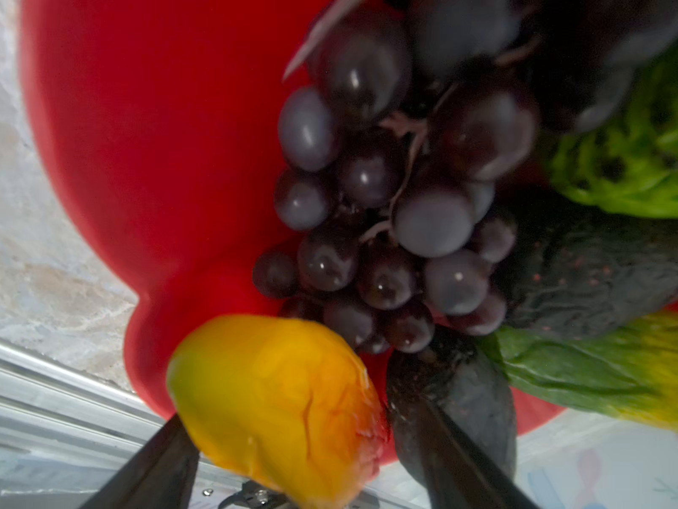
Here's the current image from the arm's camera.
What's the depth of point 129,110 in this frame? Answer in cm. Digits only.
5.1
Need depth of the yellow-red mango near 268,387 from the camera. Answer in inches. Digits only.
2.3
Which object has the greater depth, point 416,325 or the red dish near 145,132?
point 416,325
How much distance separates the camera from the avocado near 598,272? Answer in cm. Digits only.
9.9
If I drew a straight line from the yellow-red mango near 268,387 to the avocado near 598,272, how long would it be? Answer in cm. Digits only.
10.6
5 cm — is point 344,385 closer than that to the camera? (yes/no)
no
